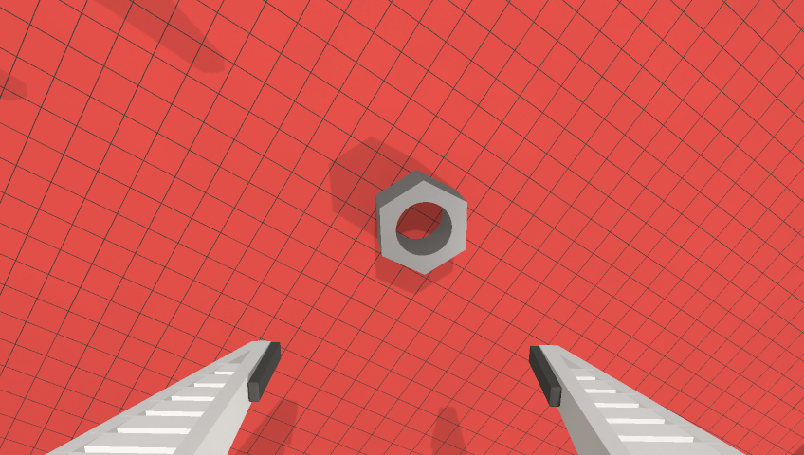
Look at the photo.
pixel (522,17) along-axis offset from the gripper tips: 7.6 centimetres
lens-to-nut distance: 18.6 centimetres
pixel (118,86) from fingertips, gripper axes: left 9.7 centimetres, then up 6.6 centimetres, then forward 5.8 centimetres
